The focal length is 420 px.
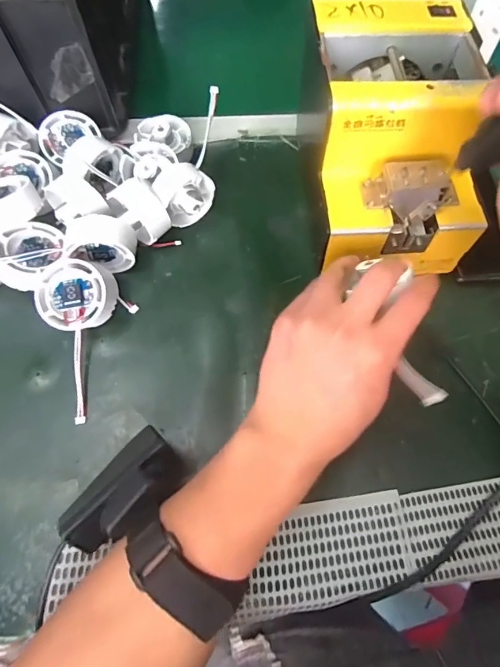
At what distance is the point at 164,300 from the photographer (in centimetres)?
36.9

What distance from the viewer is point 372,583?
0.931 feet

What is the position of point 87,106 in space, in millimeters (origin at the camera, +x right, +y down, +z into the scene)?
(-159, -226, 405)

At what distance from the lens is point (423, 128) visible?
280mm

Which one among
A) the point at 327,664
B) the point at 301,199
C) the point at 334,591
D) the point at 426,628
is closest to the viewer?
the point at 334,591

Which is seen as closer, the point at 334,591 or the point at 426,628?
the point at 334,591

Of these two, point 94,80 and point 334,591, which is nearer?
point 334,591

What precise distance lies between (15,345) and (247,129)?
0.31 metres

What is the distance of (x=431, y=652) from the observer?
45.5 cm

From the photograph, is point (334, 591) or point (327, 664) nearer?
point (334, 591)

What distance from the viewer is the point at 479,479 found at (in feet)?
0.97

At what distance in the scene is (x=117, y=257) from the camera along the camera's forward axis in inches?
14.35

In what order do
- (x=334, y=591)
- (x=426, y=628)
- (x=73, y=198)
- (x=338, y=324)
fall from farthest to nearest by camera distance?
(x=426, y=628) > (x=73, y=198) > (x=334, y=591) > (x=338, y=324)

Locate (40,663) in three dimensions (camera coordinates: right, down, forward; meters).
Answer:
(-0.098, 0.154, 0.234)

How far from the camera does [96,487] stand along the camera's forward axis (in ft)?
0.90

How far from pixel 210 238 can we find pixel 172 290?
0.06m

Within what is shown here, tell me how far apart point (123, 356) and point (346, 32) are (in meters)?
0.30

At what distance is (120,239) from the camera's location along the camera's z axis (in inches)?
13.61

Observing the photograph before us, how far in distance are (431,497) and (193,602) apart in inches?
6.61

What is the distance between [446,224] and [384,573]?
24.2cm

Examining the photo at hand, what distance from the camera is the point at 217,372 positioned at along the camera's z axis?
31.5cm

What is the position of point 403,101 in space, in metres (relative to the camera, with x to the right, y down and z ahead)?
(0.103, -0.157, 0.256)

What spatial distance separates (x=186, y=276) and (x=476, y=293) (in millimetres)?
258
